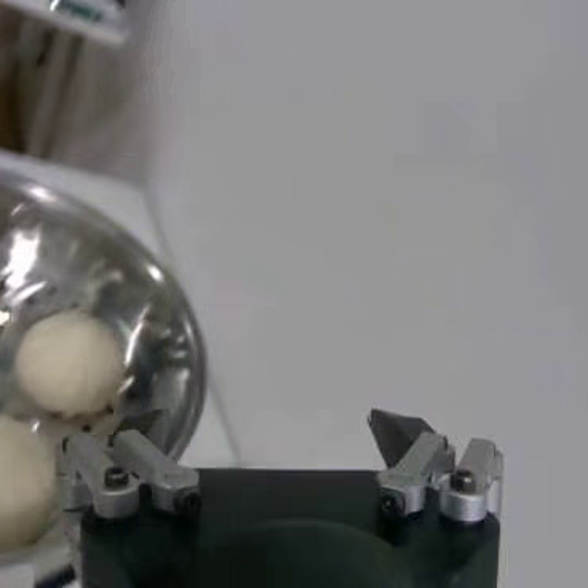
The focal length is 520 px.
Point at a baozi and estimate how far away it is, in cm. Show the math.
Position in the image: (63, 361)
Edge pixels: (15, 364), (123, 364)
Size in the image = 123 - 15 = 108 px
Real size: about 7.3 cm
Distance = focal length * real size / size in the image = 520 * 7.3 / 108 = 35.1 cm
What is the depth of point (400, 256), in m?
0.441
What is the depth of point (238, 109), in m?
0.711
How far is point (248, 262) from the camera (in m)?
0.643
